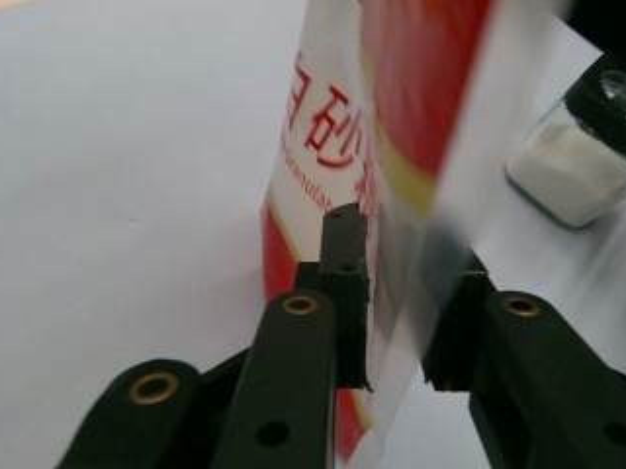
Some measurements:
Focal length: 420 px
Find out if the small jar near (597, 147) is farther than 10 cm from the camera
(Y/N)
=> Y
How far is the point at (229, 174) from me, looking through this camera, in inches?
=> 9.2
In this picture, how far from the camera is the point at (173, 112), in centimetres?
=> 24.7
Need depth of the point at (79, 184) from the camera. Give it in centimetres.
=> 20.8
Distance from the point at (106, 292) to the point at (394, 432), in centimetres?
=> 13.7
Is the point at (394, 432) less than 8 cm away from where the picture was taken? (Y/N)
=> N
